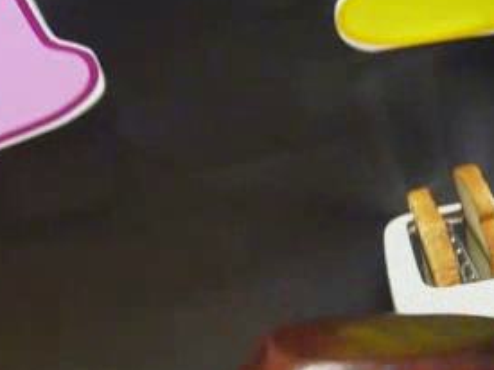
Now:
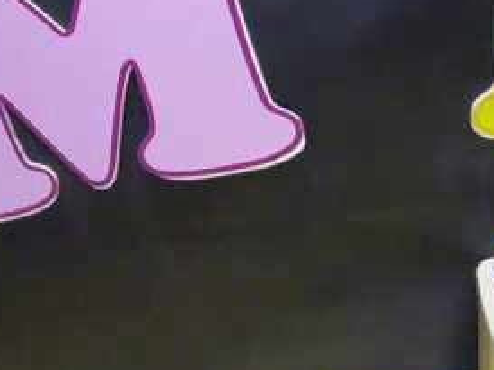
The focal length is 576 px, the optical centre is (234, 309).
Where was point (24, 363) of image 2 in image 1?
out of view
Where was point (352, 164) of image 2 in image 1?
[189, 109]
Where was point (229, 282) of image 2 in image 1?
[59, 285]
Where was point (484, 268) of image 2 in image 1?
[394, 228]
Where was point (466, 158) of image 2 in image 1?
[343, 84]
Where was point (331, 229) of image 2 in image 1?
[170, 199]
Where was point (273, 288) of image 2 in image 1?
[116, 285]
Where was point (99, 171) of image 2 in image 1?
out of view
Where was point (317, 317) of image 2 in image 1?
[180, 316]
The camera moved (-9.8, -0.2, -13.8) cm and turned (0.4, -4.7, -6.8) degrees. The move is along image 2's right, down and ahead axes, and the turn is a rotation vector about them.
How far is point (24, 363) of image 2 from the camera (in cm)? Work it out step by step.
Match in image 1: out of view, so can't triangulate
Depth ≈ 74.7 cm
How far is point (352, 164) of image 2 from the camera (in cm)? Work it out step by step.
Match in image 1: (189, 109)
Lens distortion: too large to triangulate
Depth ≈ 51.3 cm
